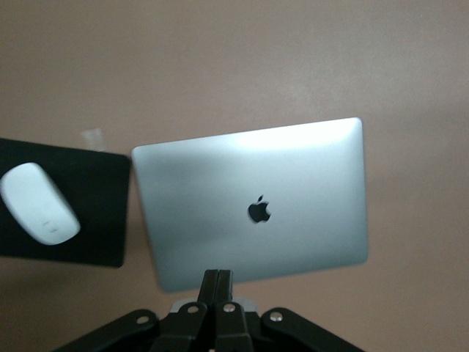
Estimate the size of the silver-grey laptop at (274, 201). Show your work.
Real size ≈ 30.3 cm
Edges: (146, 220), (364, 189)
Size in the image = sqrt((364 - 146)^2 + (220 - 189)^2) = 220 px
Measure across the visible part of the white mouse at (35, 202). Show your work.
Real size ≈ 11.0 cm
Edges: (12, 169), (63, 241)
Size in the image = sqrt((63 - 12)^2 + (241 - 169)^2) = 88 px
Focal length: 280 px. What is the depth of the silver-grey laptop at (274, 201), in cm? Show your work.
Distance from the camera = focal length * real size / size in the image = 280 * 30.3 / 220 = 38.6 cm
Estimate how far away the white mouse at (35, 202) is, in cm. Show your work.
Distance from the camera = focal length * real size / size in the image = 280 * 11.0 / 88 = 35.0 cm
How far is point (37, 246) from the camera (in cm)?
38.6
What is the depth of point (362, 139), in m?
0.385
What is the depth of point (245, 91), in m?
0.365
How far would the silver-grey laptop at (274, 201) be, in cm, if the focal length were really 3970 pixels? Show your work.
Distance from the camera = focal length * real size / size in the image = 3970 * 30.3 / 220 = 546.8 cm
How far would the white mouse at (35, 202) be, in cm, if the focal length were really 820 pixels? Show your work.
Distance from the camera = focal length * real size / size in the image = 820 * 11.0 / 88 = 102.5 cm
